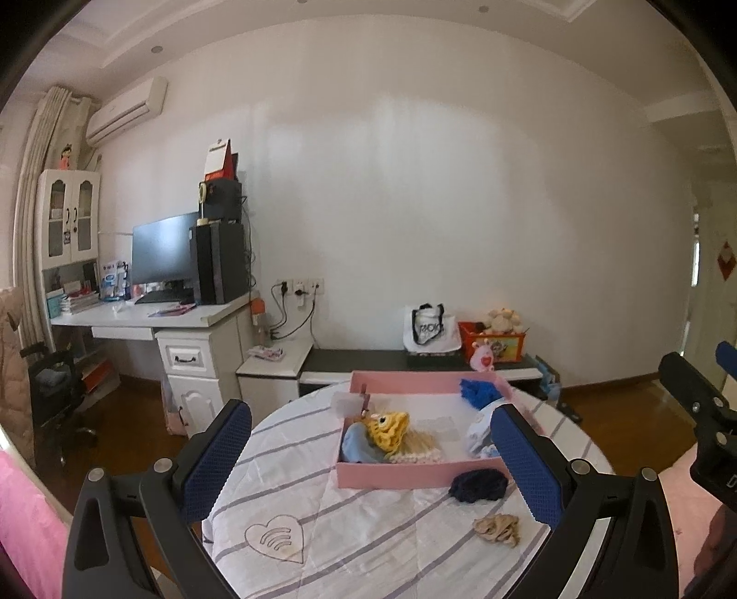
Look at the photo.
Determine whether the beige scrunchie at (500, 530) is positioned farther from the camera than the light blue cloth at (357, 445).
nope
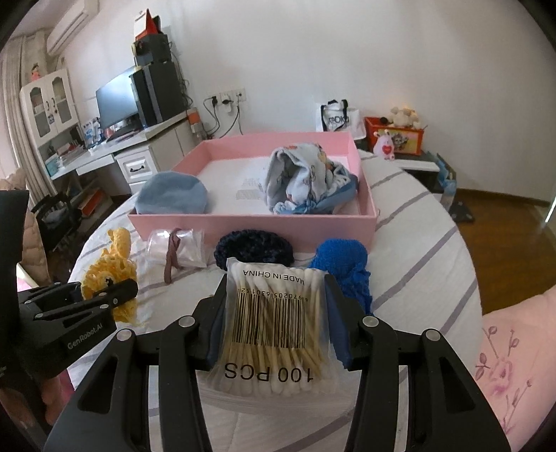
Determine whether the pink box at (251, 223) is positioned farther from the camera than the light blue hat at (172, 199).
nope
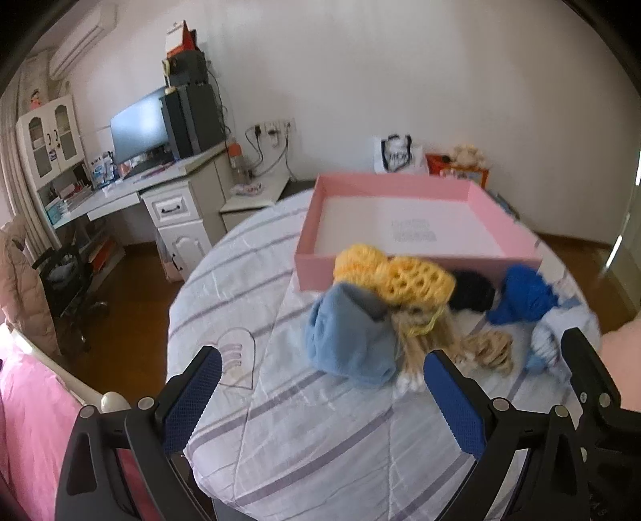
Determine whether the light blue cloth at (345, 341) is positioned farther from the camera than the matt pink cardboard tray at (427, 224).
nope
